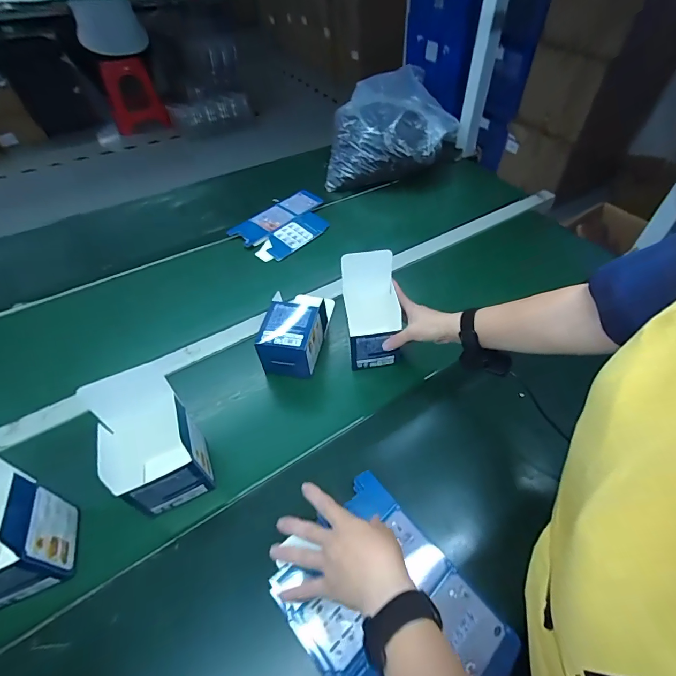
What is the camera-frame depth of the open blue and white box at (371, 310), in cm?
60.9
